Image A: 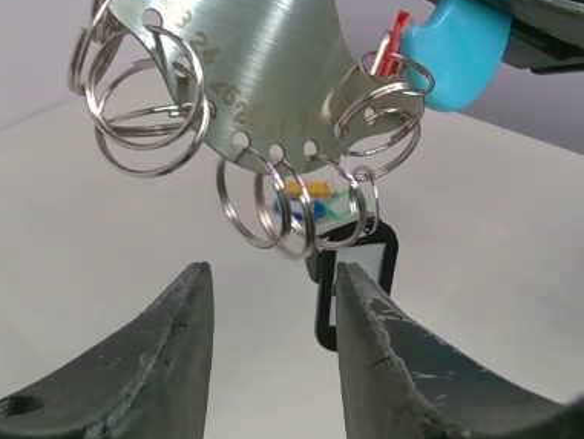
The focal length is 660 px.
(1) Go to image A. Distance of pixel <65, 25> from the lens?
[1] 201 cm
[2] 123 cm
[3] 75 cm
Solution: [3] 75 cm
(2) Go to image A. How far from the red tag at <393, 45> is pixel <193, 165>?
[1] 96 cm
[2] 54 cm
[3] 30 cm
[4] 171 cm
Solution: [2] 54 cm
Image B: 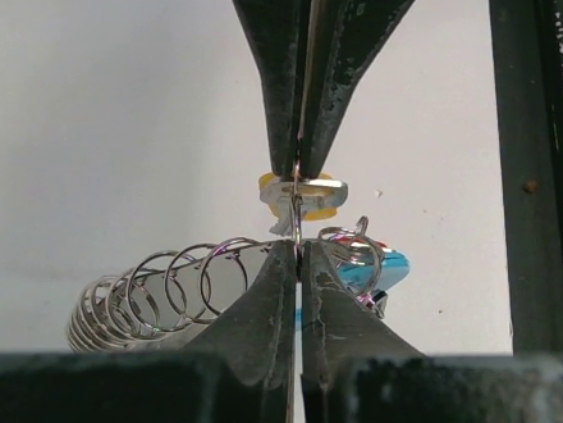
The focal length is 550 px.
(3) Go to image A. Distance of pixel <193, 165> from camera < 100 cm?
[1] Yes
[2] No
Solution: [1] Yes
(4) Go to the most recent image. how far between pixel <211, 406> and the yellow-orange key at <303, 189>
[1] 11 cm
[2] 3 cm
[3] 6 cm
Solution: [1] 11 cm
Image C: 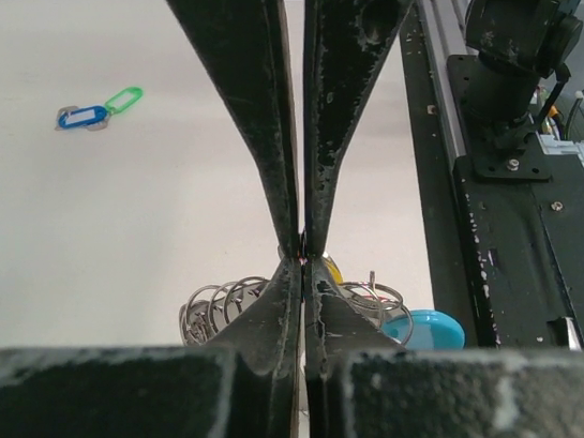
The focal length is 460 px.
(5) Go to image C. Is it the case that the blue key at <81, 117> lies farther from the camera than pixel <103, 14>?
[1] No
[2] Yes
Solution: [1] No
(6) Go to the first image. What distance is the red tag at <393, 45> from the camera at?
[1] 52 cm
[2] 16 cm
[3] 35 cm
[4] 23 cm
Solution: [2] 16 cm
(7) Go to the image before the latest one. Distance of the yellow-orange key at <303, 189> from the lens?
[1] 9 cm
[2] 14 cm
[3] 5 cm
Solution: [2] 14 cm
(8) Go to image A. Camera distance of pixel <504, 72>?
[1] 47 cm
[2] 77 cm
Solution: [2] 77 cm
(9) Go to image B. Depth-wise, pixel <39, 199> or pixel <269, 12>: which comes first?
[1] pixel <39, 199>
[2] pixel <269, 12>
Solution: [2] pixel <269, 12>
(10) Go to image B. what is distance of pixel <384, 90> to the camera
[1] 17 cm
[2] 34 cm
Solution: [2] 34 cm
